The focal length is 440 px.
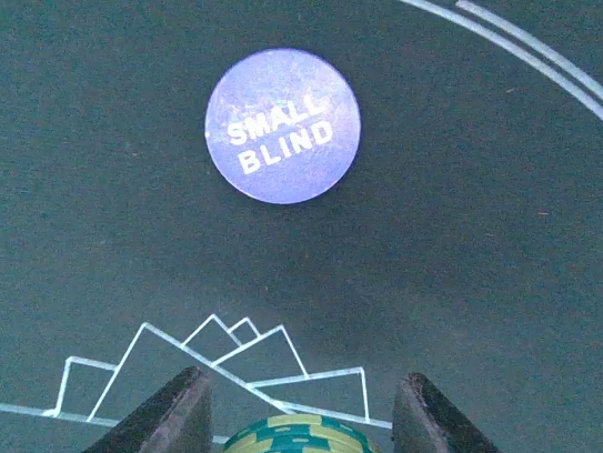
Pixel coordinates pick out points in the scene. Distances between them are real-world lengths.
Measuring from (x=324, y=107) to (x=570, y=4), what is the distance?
0.087m

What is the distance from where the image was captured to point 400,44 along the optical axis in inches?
5.45

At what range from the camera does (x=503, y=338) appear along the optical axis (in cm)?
13.6

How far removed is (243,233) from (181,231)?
0.019 metres

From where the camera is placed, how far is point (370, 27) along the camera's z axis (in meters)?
0.138

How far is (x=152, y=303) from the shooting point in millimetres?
134

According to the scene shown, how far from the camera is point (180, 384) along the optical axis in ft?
0.252

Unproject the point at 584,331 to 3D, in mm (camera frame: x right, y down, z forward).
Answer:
(91, 34, 137)

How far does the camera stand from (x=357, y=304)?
0.135 meters

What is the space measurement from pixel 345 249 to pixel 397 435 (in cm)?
6.0

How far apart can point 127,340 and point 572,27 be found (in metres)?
0.173

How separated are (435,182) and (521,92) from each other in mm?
40

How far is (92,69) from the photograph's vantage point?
0.445 feet

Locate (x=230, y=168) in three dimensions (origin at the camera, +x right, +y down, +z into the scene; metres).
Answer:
(-0.022, -0.018, 0.133)

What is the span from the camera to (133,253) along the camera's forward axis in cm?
13.4

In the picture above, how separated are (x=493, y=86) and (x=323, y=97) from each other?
2.16 inches

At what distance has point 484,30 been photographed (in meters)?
0.139

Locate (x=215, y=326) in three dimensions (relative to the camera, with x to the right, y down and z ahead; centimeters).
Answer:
(-2.7, 3.1, 13.4)
